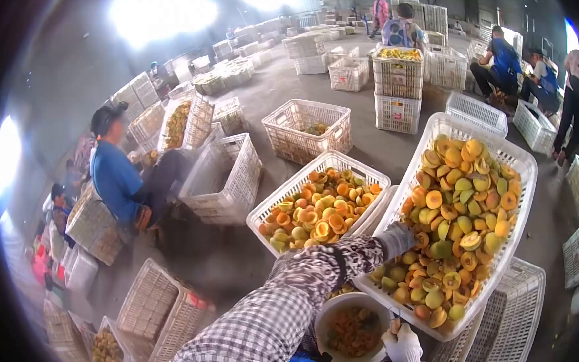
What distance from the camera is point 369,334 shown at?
585 millimetres

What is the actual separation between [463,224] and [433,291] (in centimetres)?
18.4

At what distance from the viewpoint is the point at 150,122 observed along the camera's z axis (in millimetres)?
1920

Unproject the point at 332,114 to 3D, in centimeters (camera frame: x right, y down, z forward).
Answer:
(28.3, -45.0, 128.0)

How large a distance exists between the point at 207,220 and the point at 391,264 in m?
1.034

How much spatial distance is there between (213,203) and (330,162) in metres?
0.641

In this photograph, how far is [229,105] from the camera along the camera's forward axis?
190.5cm

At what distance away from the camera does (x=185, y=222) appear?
1.195 metres

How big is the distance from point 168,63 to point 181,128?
412.8 centimetres

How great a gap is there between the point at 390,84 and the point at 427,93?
749mm

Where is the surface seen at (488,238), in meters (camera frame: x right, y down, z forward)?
(0.472, 0.136, 0.286)

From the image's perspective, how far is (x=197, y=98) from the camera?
135.3cm

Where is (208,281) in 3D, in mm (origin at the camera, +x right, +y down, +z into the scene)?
(-622, 745, 1286)

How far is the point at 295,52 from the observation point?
237.0 cm

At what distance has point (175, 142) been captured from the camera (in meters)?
1.410

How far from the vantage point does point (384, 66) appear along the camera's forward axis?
0.991 meters

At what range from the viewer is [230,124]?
171.5 centimetres
